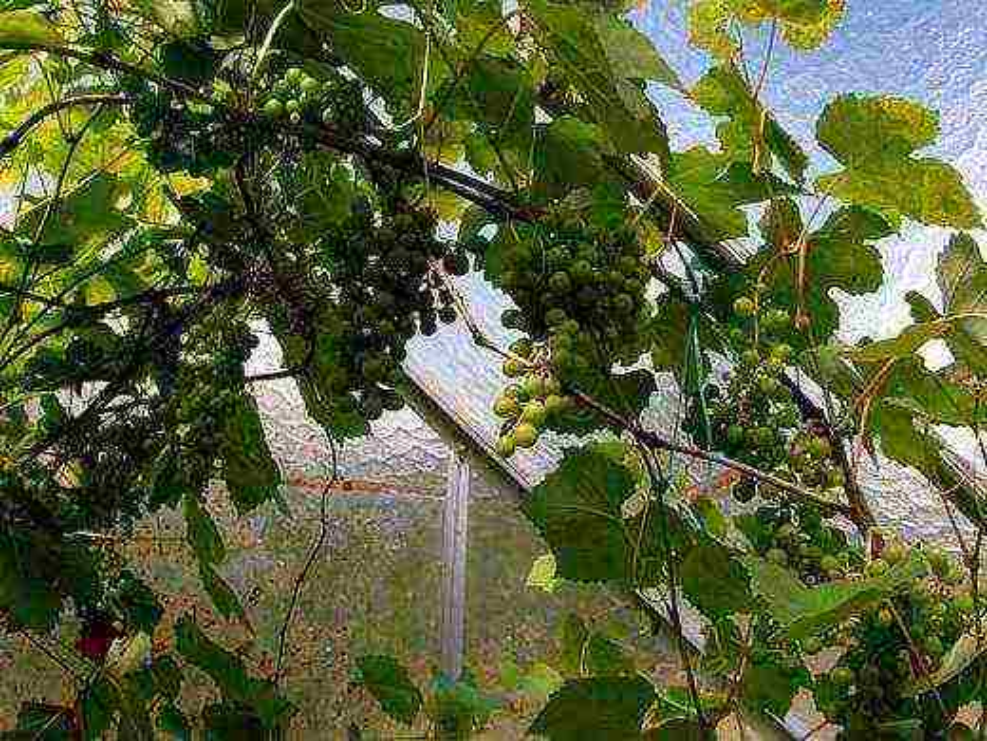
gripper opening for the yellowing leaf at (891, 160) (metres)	0.10
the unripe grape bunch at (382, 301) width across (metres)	0.10
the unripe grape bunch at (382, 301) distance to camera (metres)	1.52
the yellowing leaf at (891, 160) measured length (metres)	0.16
